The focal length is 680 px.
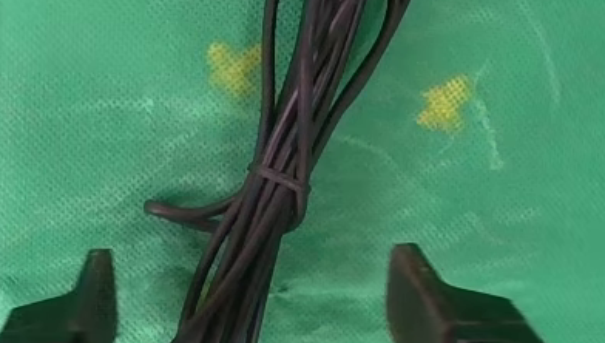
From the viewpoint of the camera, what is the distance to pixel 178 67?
0.535 feet

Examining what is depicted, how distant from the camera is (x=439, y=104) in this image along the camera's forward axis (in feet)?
0.590

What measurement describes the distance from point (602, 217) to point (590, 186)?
0.010 metres

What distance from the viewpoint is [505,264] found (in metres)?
0.193

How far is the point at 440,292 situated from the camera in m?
0.137

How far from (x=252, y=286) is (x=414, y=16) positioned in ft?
0.252

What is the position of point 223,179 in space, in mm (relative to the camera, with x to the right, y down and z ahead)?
(-20, 2, 170)

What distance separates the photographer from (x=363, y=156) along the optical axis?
17.8 centimetres

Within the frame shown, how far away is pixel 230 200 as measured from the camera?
0.554ft

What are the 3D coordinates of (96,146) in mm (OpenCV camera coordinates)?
(-50, -6, 161)

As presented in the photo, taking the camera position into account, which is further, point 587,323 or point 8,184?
point 587,323

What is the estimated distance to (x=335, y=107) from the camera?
0.169 m

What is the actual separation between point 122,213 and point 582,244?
0.127 m

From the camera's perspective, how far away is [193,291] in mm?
168

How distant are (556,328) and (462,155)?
2.39 inches

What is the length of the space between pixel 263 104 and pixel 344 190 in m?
0.032

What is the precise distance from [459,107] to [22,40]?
10.9cm

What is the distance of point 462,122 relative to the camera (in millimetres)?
182

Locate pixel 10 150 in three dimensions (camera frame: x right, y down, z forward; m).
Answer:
(-0.071, -0.005, 0.156)
